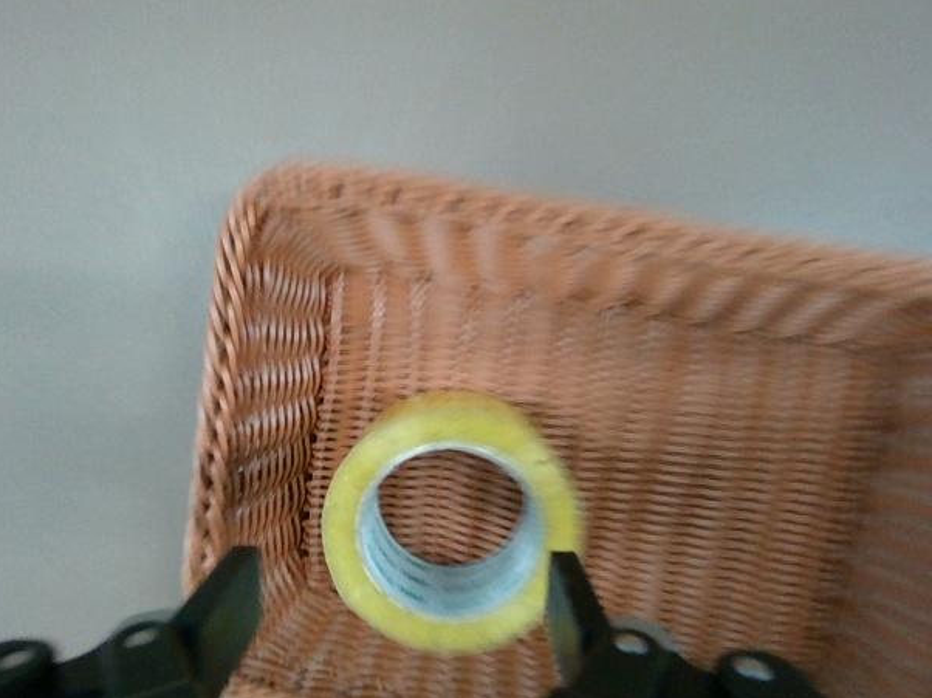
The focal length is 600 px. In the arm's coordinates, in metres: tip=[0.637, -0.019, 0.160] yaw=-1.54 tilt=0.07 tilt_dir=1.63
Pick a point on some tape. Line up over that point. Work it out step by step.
Tape: at (452, 522)
Where the gripper would land: (441, 458)
Gap right in the image ≈ 0.005 m
Gap up in the image ≈ -0.035 m
Image right, in the arm's axes = (cos(yaw), sin(yaw)) = (cos(-1.54), sin(-1.54)) = (0.031, -1.000)
Image up, in the arm's axes = (-sin(yaw), cos(yaw)) = (1.000, 0.031)
Move = gap right · image right + gap up · image up = 0.005 · (0.031, -1.000) + (-0.035) · (1.000, 0.031) = (-0.035, -0.006) m
New position = tip + move = (0.637, -0.019) + (-0.035, -0.006) = (0.602, -0.025) m
Length of the move = √((-0.035)² + (-0.006)²) = 0.036 m
Lined up before the move (within 0.02 m)? 0.036 ≥ 0.02, so no
